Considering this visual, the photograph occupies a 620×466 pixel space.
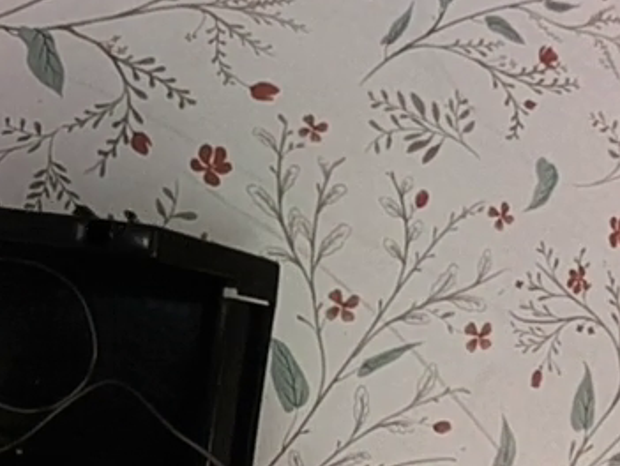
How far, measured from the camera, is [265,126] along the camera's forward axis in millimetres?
251

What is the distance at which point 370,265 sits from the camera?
0.820 feet

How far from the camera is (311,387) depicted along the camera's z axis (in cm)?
24.0

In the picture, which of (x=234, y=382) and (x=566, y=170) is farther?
(x=566, y=170)

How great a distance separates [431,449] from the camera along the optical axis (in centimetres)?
24.4

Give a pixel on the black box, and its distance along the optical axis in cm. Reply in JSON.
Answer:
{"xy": [230, 389], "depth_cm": 19.5}

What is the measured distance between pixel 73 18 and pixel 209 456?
0.638 ft

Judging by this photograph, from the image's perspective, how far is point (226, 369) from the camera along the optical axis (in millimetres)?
194

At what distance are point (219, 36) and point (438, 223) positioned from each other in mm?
126

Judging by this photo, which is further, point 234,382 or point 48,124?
point 48,124

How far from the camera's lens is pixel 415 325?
0.819 feet

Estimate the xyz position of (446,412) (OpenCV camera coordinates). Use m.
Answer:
(0.059, 0.077, 0.247)

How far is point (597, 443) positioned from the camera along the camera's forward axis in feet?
0.838

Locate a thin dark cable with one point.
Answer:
[25, 410]

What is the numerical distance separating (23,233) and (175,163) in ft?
0.313

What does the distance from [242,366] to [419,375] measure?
8.5cm

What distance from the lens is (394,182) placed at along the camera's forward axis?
0.256 metres

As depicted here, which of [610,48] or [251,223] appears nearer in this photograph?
[251,223]

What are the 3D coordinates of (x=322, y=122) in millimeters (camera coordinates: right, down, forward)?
(5, -47, 255)
